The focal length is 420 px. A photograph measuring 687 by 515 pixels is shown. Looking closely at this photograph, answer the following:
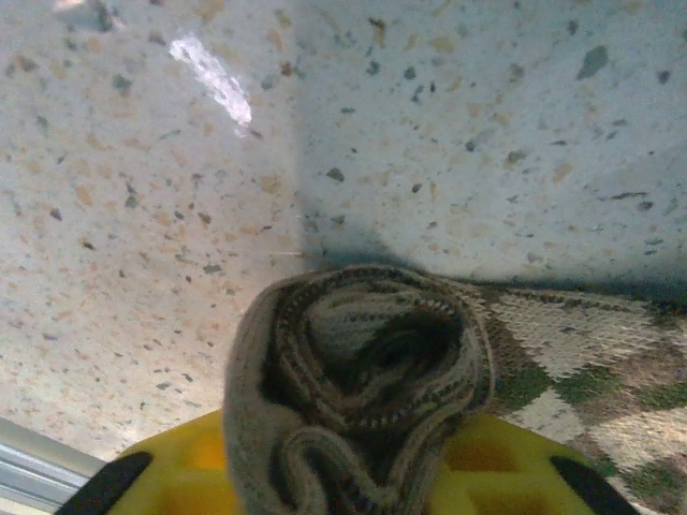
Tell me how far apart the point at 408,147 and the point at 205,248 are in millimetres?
45

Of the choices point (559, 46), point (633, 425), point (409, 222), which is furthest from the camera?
point (633, 425)

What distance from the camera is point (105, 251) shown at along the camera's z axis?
0.282 ft

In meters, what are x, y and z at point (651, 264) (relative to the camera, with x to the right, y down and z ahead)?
(0.058, 0.001, 0.078)

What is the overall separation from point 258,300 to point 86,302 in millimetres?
49

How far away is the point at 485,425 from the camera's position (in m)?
0.072

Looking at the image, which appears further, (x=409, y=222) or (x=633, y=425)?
(x=633, y=425)

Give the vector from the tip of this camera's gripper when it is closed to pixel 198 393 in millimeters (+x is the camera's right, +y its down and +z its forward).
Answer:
(-44, 6, 28)

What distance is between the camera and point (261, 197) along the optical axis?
7.5 centimetres

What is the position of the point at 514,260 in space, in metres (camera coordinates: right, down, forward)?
(0.033, 0.001, 0.080)

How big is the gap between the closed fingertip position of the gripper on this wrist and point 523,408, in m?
0.041

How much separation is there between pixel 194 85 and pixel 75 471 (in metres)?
0.182

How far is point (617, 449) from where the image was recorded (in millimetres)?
102

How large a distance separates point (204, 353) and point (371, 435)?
0.195 feet

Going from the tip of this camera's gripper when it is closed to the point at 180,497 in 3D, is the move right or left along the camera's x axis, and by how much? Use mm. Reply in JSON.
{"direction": "left", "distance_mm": 24}

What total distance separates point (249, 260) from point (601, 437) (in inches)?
3.69

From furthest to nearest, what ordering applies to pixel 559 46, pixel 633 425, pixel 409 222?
pixel 633 425 > pixel 409 222 > pixel 559 46

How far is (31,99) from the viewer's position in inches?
2.57

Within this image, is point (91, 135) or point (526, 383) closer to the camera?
point (91, 135)

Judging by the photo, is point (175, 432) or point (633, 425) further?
point (633, 425)

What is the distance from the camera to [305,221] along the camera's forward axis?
0.254 feet

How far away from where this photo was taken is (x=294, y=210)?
7.6 cm

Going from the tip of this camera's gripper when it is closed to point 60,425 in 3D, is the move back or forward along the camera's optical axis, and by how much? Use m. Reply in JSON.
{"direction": "forward", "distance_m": 0.050}

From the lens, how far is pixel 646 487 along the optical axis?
0.110 m

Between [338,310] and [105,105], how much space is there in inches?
1.98

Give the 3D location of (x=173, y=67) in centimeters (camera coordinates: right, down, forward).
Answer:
(-2.5, -2.8, 6.0)

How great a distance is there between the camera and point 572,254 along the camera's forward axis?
0.256 ft
